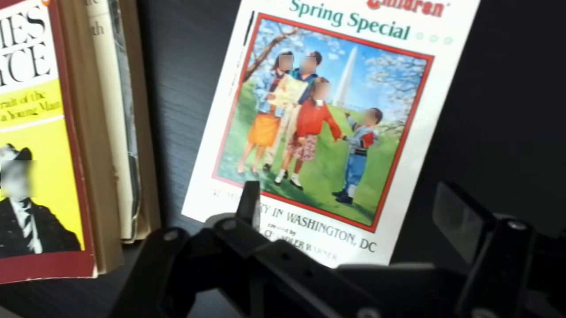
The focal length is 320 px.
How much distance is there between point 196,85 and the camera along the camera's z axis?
21.9cm

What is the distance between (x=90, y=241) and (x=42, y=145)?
6.7 centimetres

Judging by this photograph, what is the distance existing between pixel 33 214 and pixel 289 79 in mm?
183

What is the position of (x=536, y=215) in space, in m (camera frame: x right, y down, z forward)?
(0.150, 0.033, 0.193)

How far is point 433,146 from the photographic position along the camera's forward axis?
19.9cm

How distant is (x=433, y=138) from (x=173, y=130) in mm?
169

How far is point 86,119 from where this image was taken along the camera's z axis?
0.667 ft

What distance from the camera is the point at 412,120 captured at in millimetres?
198

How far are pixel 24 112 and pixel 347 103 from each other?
20.1cm

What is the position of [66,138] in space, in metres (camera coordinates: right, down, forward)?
(-0.133, -0.014, 0.198)

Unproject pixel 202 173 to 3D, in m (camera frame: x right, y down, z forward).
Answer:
(-0.055, 0.009, 0.219)

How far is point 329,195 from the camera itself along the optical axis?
0.208m

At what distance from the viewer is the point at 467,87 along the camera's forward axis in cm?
19.4

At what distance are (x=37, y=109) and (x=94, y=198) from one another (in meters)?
0.065

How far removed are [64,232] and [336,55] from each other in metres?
0.201

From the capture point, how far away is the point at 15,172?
20.5 cm

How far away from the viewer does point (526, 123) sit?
0.191 meters

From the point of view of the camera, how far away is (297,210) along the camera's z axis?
21.1 centimetres
